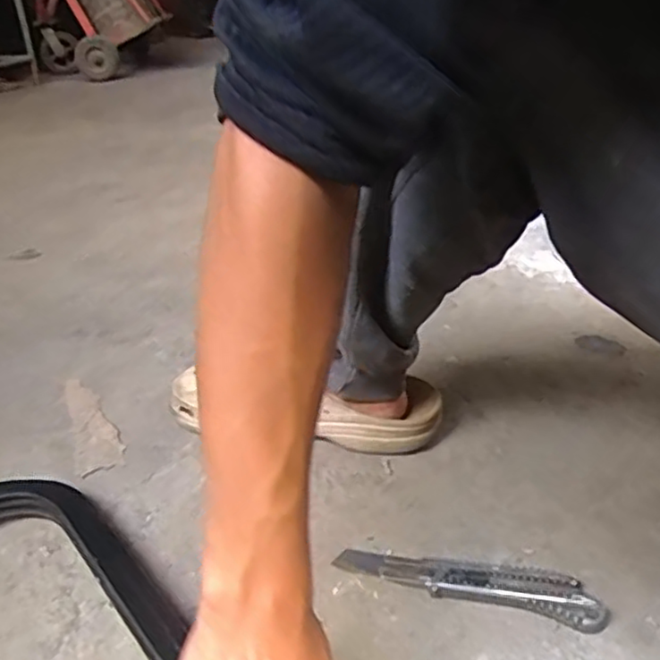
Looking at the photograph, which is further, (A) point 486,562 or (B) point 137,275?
(B) point 137,275

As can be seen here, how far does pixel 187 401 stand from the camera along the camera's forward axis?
629 mm

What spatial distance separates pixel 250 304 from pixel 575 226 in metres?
0.206

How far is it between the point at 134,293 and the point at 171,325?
14.3 cm

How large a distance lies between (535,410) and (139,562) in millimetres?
396

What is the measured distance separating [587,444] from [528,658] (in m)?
0.244

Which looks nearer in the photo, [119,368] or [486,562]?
[486,562]

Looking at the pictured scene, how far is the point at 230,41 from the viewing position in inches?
10.32

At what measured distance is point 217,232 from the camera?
0.280 m

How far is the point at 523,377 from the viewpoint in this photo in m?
0.714

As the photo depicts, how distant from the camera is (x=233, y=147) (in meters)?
0.274

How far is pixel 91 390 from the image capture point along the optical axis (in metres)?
0.721

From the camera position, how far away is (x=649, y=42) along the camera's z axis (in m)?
0.285

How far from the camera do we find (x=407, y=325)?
519 mm

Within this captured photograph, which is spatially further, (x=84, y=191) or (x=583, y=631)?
(x=84, y=191)

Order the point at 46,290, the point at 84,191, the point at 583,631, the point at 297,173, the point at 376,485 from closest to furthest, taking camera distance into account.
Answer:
the point at 297,173
the point at 583,631
the point at 376,485
the point at 46,290
the point at 84,191

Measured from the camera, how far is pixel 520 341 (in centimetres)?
79.5

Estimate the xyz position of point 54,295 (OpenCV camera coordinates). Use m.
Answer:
(-0.398, -0.050, 0.958)

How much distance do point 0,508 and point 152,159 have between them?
122.8cm

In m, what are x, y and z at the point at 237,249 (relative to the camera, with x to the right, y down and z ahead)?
(-0.039, -0.034, 0.276)

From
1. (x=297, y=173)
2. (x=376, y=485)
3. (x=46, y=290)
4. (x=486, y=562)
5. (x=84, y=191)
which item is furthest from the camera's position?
(x=84, y=191)

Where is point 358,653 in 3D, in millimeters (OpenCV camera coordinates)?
(18, 210, 432)

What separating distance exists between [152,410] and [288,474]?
43.3cm
